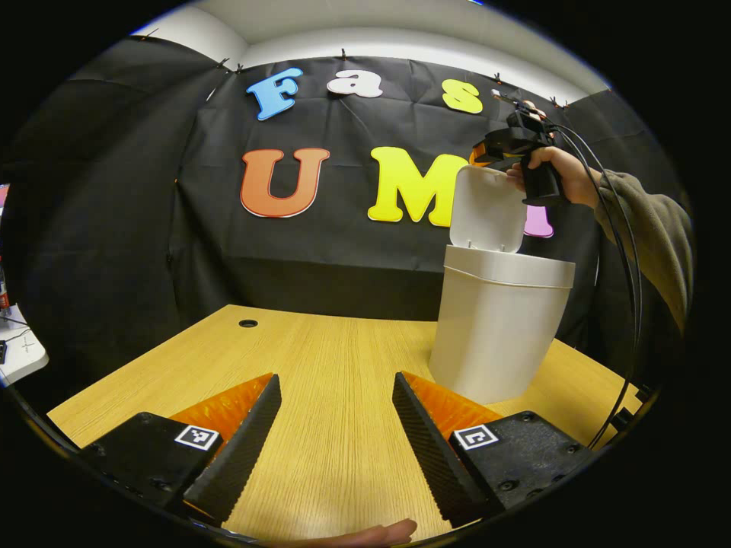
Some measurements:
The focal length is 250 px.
Input: Which is further into the scene, the spot at pixel (176, 261) or the spot at pixel (502, 254)?
Output: The spot at pixel (176, 261).
Input: Based on this photo, what's the distance between the spot at pixel (403, 256) and the spot at pixel (397, 245)? (Unit: millimetres)
Output: Around 43 millimetres.
Input: Taking the spot at pixel (314, 425) as the closer one, how much farther is the spot at pixel (318, 236)? (Unit: millimetres)
Output: Around 449 millimetres.
